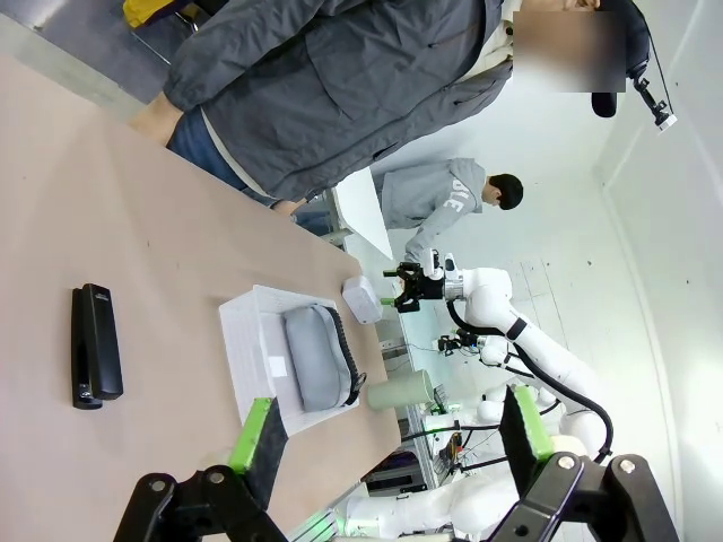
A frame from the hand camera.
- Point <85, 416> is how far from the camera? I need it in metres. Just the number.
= 0.319
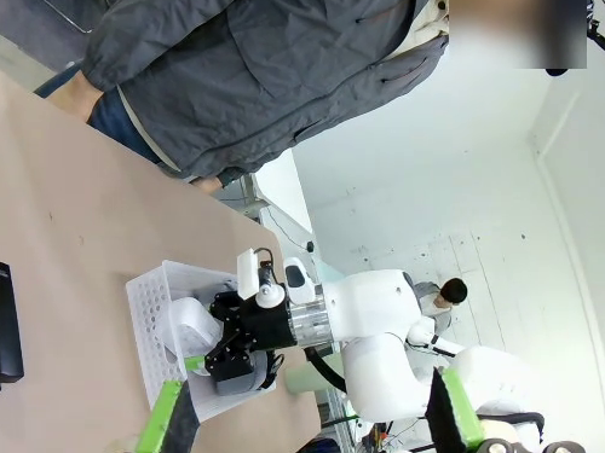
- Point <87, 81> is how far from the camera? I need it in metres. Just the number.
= 0.593
